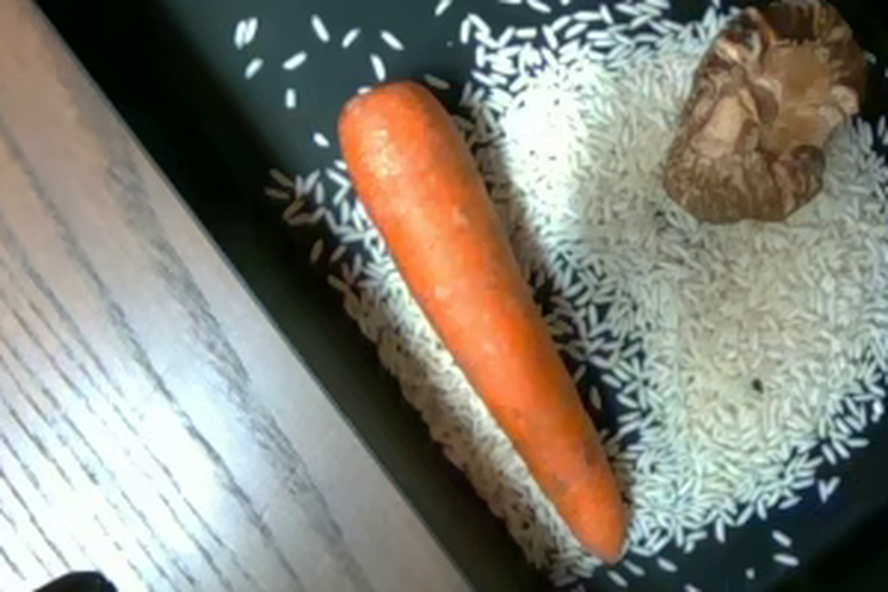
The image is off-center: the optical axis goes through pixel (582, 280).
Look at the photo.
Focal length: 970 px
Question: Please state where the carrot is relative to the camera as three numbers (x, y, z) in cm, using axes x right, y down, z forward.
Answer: [-4.2, -3.1, 22.5]

